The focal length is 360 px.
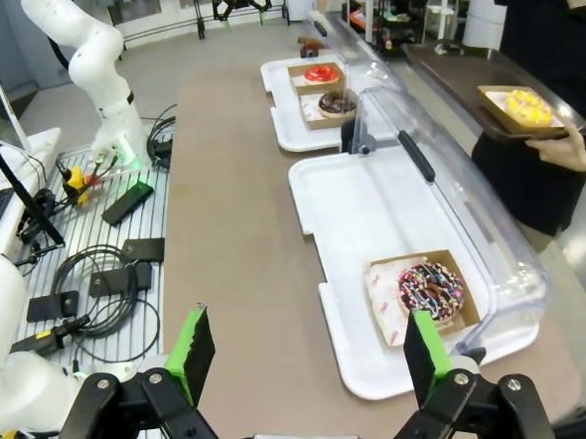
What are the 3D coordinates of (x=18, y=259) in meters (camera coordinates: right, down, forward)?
(-0.762, 0.111, 0.791)

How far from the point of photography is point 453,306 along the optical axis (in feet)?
1.475

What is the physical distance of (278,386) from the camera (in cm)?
43.7

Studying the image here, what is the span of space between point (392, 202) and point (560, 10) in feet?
1.598

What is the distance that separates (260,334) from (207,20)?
13.735ft

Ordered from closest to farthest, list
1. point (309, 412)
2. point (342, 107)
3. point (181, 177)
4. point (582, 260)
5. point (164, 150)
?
point (309, 412)
point (181, 177)
point (342, 107)
point (164, 150)
point (582, 260)

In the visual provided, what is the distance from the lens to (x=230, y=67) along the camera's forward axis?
1.089 meters

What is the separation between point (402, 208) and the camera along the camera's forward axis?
62.0 centimetres

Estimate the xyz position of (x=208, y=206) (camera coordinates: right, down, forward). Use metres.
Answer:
(-0.160, -0.025, 0.668)

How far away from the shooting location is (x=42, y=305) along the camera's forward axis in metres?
0.675

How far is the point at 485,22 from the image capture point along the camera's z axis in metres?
2.595

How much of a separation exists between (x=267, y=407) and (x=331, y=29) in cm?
77.3

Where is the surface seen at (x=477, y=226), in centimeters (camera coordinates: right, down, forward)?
(19.8, 0.8, 35.4)

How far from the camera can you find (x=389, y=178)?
26.48 inches

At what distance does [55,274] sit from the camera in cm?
71.7

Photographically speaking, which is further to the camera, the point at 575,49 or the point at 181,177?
the point at 181,177

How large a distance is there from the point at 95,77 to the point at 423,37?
3.181 meters

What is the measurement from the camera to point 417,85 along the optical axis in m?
2.681

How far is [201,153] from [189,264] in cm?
30.2

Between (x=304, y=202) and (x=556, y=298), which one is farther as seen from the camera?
(x=556, y=298)

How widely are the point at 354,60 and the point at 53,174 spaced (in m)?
1.012

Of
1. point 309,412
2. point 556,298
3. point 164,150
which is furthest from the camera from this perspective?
point 556,298

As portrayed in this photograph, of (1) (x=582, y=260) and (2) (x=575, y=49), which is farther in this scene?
(1) (x=582, y=260)
